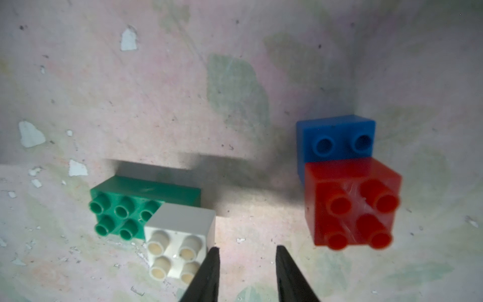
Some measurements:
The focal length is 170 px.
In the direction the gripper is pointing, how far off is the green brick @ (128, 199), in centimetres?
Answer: 1.7
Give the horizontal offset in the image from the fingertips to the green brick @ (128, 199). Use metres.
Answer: 0.070 to the left
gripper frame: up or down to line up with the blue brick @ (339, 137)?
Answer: up
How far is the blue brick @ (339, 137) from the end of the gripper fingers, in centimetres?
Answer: 7.5
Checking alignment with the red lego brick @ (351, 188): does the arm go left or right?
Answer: right
